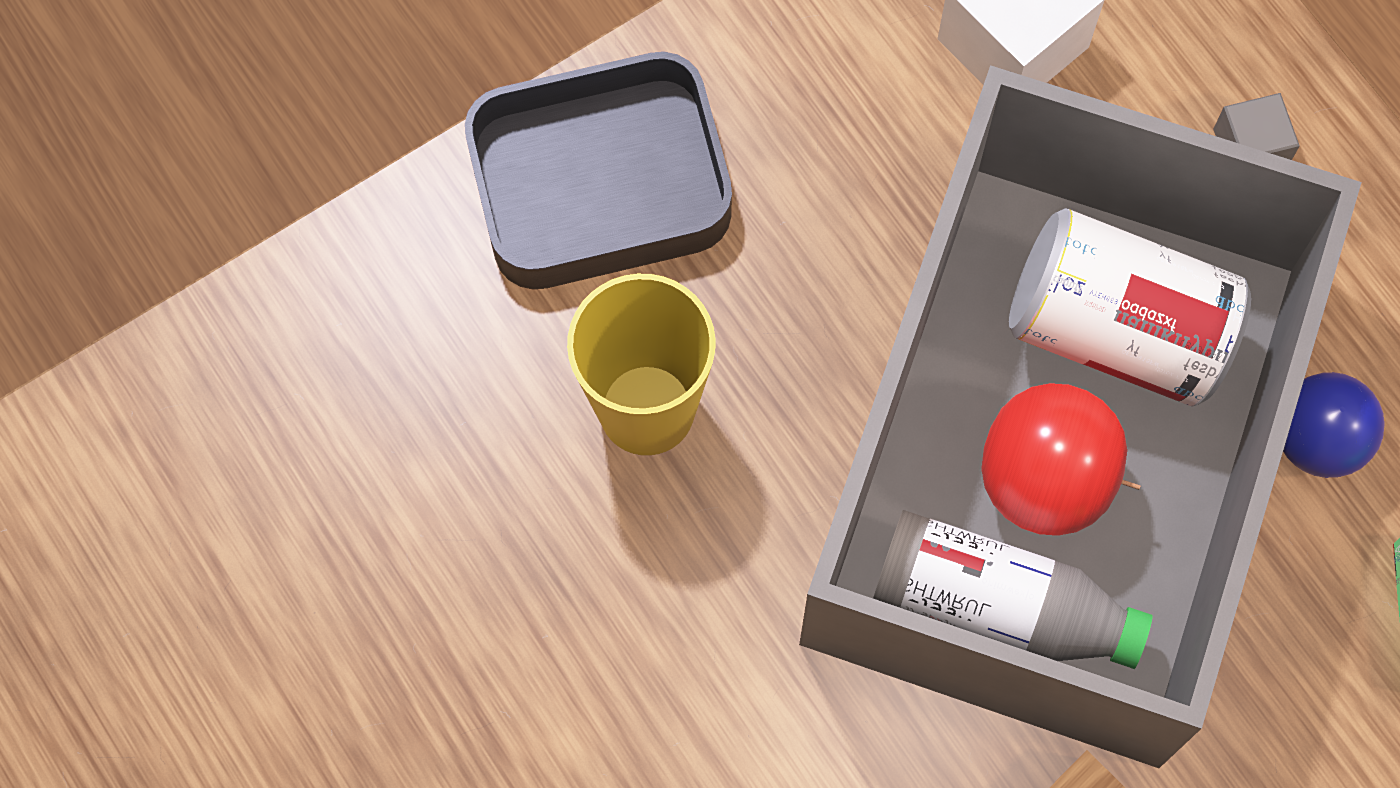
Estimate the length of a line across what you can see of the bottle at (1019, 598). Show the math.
Real span ≈ 14.0 cm
Edge pixels: (887, 554), (1145, 641)
Apparent span = sqrt((1145 - 887)^2 + (641 - 554)^2) = 272 px
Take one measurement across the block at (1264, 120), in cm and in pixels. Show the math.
Real span ≈ 4.1 cm
Edge pixels: (1223, 107), (1293, 129)
Apparent span = sqrt((1293 - 1223)^2 + (129 - 107)^2) = 73 px
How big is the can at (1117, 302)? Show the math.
Real span ≈ 12.1 cm
Edge pixels: (1024, 266), (1237, 349)
Apparent span = sqrt((1237 - 1024)^2 + (349 - 266)^2) = 229 px
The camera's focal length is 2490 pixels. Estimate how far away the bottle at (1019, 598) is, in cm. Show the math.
Distance from the camera = focal length * real span / apparent span = 2490 * 14.0 / 272 = 128.2 cm
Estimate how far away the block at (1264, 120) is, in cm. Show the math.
Distance from the camera = focal length * real span / apparent span = 2490 * 4.1 / 73 = 139.8 cm
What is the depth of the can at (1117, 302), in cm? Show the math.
Distance from the camera = focal length * real span / apparent span = 2490 * 12.1 / 229 = 131.6 cm
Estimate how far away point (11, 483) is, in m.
1.36
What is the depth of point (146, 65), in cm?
218.9
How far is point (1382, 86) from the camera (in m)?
2.18
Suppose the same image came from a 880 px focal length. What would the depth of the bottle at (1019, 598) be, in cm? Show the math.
Distance from the camera = focal length * real span / apparent span = 880 * 14.0 / 272 = 45.3 cm
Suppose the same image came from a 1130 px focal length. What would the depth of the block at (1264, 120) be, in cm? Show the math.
Distance from the camera = focal length * real span / apparent span = 1130 * 4.1 / 73 = 63.5 cm
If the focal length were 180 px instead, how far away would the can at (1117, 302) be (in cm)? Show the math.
Distance from the camera = focal length * real span / apparent span = 180 * 12.1 / 229 = 9.5 cm
